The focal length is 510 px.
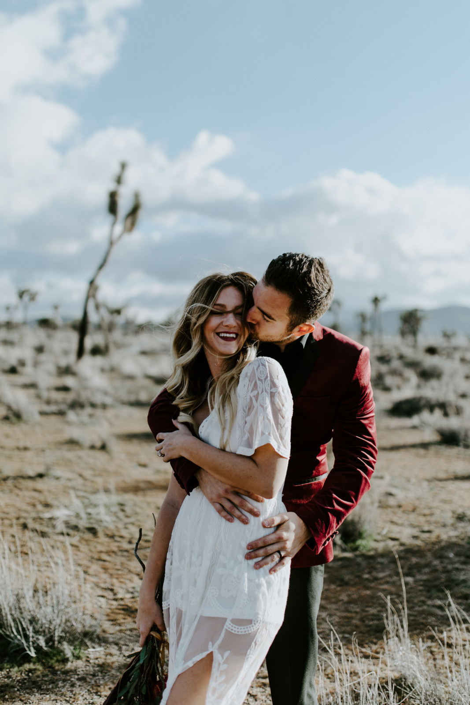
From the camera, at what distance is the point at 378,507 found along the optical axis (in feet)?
22.8

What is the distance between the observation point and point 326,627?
13.6 feet

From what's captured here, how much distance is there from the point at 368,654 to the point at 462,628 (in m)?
0.73

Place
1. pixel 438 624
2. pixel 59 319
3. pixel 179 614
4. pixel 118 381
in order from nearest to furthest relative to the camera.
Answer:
1. pixel 179 614
2. pixel 438 624
3. pixel 118 381
4. pixel 59 319

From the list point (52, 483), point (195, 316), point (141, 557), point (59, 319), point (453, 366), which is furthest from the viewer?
point (59, 319)

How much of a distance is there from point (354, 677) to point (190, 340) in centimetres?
255

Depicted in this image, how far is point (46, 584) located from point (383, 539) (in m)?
3.74

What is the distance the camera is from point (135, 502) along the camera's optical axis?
684 centimetres

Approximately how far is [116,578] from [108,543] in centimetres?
82

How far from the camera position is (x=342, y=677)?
336cm

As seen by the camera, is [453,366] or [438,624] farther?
[453,366]

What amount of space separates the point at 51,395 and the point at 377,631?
1177 centimetres

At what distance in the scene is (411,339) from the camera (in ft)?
136

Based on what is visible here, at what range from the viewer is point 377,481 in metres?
8.02

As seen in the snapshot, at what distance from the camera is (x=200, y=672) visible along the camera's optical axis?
1629 mm

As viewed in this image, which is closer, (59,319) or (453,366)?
(453,366)

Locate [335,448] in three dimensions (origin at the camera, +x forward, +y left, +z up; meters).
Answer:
(2.09, -0.41, -0.39)

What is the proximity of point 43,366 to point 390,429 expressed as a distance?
12.4 meters

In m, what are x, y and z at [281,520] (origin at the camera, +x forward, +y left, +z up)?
(1.76, -0.16, -0.58)

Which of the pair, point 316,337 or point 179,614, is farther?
point 316,337

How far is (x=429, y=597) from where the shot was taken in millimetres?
4570

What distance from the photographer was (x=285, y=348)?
2170 mm

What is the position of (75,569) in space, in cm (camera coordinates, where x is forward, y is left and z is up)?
(479, 149, -203)
